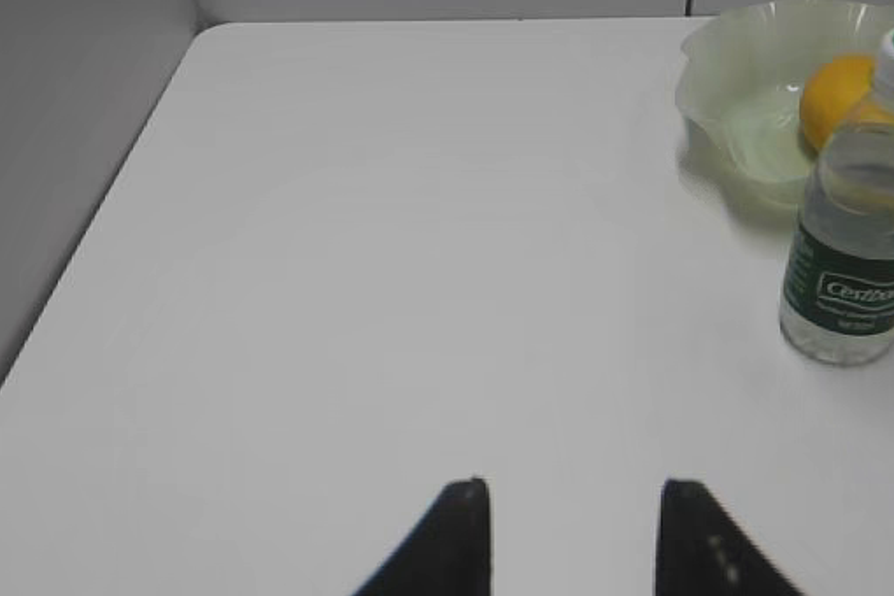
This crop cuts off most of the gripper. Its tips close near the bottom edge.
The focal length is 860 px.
**How much more forward travel do the fingers need to be level with the bottle at (868, 221) (millimetres)? Just the number.**
273

**Is the tool tip left of the bottle at (868, 221)?**
yes

